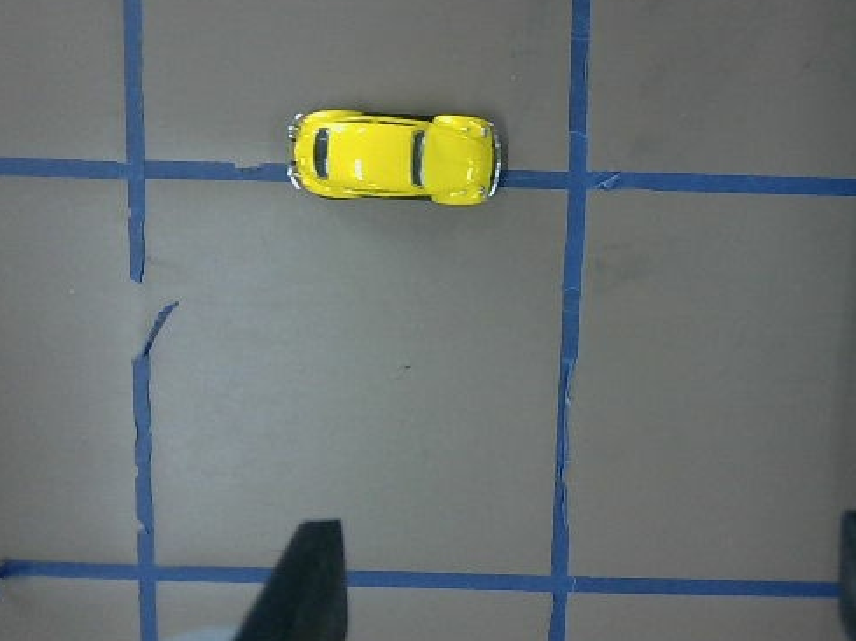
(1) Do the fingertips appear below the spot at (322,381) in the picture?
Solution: Yes.
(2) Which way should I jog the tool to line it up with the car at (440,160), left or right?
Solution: Left.
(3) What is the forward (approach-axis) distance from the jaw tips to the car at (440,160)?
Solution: 26.8 cm.
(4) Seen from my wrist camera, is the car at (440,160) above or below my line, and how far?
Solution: Up: 7.0 cm.
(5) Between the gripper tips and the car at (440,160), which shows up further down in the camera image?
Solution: The gripper tips.
